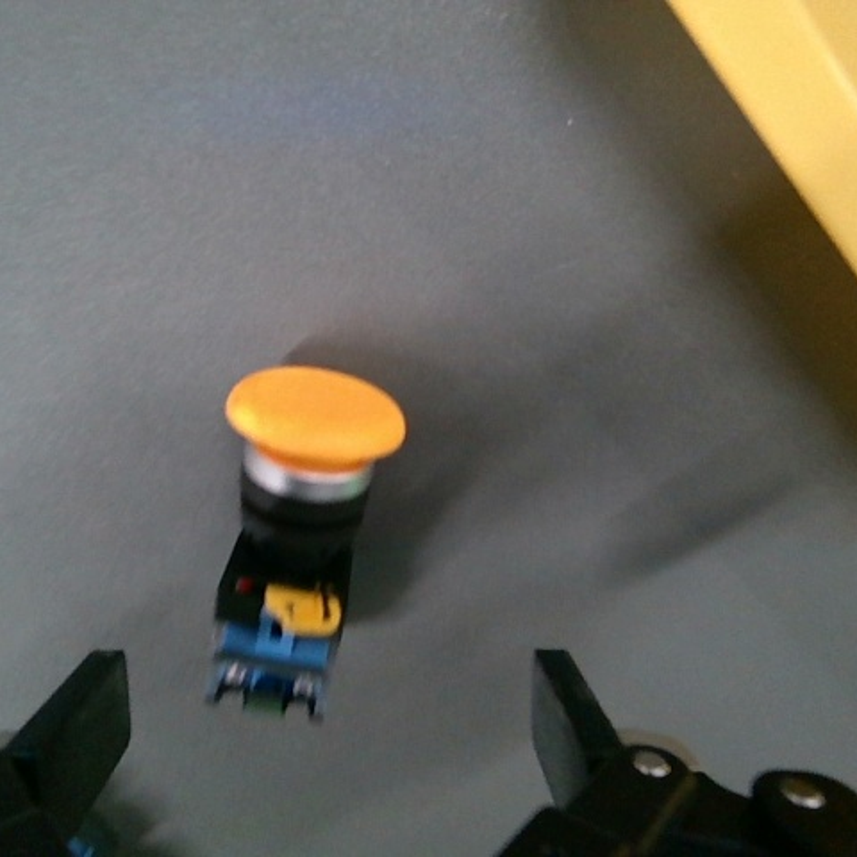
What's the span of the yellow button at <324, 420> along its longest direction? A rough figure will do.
0.04 m
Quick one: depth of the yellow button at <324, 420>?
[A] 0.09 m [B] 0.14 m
[B]
